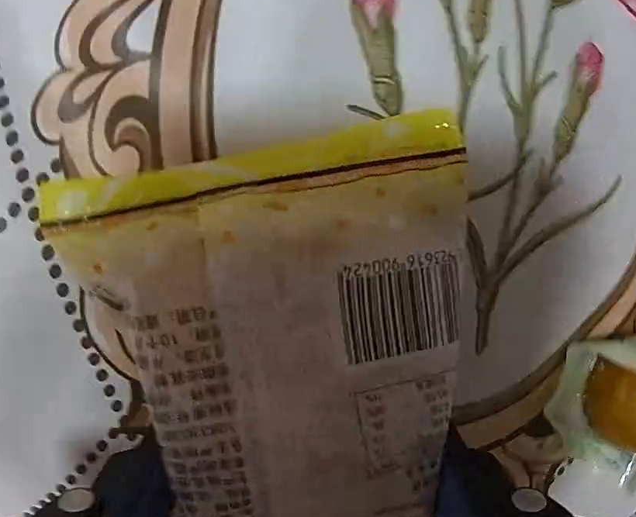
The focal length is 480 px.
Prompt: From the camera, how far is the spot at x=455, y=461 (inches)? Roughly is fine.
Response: 3 inches

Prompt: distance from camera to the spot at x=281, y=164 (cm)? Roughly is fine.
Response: 7 centimetres

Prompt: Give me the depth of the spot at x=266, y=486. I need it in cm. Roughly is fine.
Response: 9 centimetres

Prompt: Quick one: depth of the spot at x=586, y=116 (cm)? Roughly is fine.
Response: 9 centimetres

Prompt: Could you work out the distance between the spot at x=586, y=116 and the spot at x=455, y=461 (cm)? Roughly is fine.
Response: 8 centimetres

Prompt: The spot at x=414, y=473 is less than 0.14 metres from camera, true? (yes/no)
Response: yes

